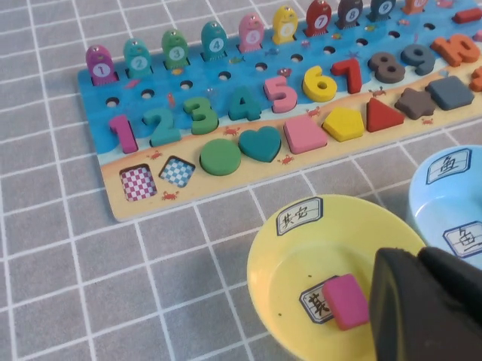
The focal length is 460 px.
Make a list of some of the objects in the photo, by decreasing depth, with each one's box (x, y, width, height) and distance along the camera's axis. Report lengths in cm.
colorful numbered fish toy: [305, 0, 27, 37]; 46.1 cm
colorful numbered fish toy: [273, 6, 25, 38]; 45.2 cm
colorful numbered fish toy: [239, 13, 25, 40]; 44.3 cm
colorful numbered fish toy: [201, 21, 26, 40]; 43.6 cm
colorful number block: [303, 66, 34, 36]; 43.1 cm
colorful numbered fish toy: [162, 29, 27, 41]; 42.8 cm
colorful numbered fish toy: [124, 38, 28, 40]; 41.8 cm
colorful numbered fish toy: [86, 45, 32, 41]; 41.4 cm
red triangle block: [367, 98, 37, 34]; 41.3 cm
yellow pentagon block: [322, 108, 43, 34]; 39.9 cm
pink rectangular block: [284, 114, 44, 40]; 38.9 cm
teal heart block: [239, 126, 42, 36]; 38.3 cm
green circle block: [200, 139, 41, 37]; 37.5 cm
wooden number puzzle board: [78, 0, 404, 221]; 37.1 cm
light blue bowl: [407, 145, 75, 124]; 36.5 cm
yellow plate: [247, 195, 177, 166]; 33.9 cm
pink square block: [322, 274, 47, 56]; 30.5 cm

